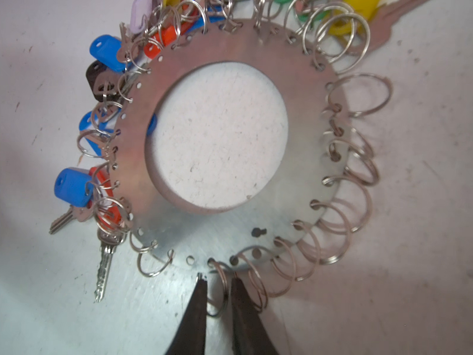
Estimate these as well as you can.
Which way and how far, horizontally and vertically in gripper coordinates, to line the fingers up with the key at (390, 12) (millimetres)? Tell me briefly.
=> You'd move 86 mm right and 112 mm up.
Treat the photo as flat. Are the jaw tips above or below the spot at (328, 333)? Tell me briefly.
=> The jaw tips appear above the spot at (328, 333) in the photo.
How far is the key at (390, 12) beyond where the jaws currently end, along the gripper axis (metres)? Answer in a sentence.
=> The approach-axis offset between the TCP and the key at (390, 12) is 0.062 m.
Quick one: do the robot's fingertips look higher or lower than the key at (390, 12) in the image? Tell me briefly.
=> The robot's fingertips are lower in the image.
